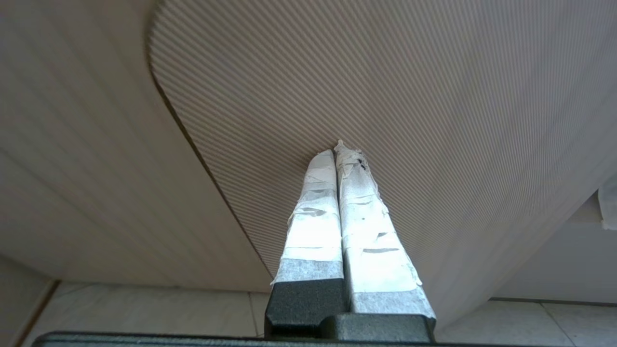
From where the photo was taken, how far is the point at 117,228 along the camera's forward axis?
0.639m

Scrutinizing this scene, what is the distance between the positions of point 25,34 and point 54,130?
149mm

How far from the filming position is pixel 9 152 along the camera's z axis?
1.531ft

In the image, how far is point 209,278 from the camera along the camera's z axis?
2.718 feet

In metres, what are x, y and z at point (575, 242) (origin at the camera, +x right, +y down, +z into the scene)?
(0.471, 0.118, 0.539)

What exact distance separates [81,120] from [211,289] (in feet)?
2.286

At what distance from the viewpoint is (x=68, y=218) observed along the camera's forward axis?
2.045ft

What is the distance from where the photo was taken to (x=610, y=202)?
1.602 ft

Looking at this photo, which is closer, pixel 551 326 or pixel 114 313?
pixel 551 326

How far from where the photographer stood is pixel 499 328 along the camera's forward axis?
779mm

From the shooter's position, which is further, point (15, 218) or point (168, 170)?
point (15, 218)

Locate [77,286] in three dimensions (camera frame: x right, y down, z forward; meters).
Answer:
(-0.783, 0.372, 1.029)

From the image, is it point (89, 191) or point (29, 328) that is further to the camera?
point (29, 328)

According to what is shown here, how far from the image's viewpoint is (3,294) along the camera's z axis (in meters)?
0.887

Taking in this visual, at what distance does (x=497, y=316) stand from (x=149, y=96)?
929 mm

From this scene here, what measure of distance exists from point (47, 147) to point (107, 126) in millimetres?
129

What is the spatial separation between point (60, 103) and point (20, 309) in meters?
0.934

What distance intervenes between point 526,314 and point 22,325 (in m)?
1.448

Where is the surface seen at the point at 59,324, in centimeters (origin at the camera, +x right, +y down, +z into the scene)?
(-77.6, 45.9, 94.4)

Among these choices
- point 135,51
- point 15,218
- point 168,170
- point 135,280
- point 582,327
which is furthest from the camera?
point 135,280

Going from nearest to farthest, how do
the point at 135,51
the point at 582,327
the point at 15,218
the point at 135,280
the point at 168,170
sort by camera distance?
the point at 135,51, the point at 168,170, the point at 15,218, the point at 582,327, the point at 135,280

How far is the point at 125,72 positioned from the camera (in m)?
0.335

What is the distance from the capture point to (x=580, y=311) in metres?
0.779
